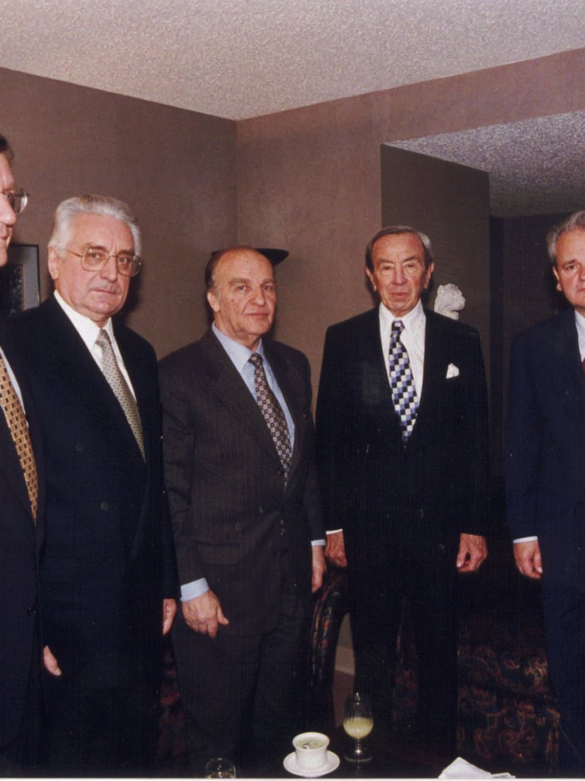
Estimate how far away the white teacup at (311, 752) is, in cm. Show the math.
Endpoints: (311, 731), (311, 769)
Physical size ~ 10.2 cm
Apparent size = 769 - 731 = 38 px
Focal length ~ 750 px
Depth = focal length * physical size / apparent size = 750 * 10.2 / 38 = 201.3 cm
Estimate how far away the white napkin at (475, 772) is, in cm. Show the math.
Endpoints: (438, 775), (515, 776)
Physical size ~ 19.7 cm
Apparent size = sqrt((515 - 438)**2 + (776 - 775)**2) = 77 px
Depth = focal length * physical size / apparent size = 750 * 19.7 / 77 = 191.9 cm
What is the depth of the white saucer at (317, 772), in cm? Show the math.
Endpoints: (283, 766), (340, 763)
Physical size ~ 15.4 cm
Apparent size = sqrt((340 - 283)**2 + (766 - 763)**2) = 57 px
Depth = focal length * physical size / apparent size = 750 * 15.4 / 57 = 202.6 cm
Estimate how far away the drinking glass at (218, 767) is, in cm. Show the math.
Endpoints: (204, 769), (235, 769)
Physical size ~ 8.1 cm
Apparent size = 235 - 204 = 31 px
Depth = focal length * physical size / apparent size = 750 * 8.1 / 31 = 196.0 cm
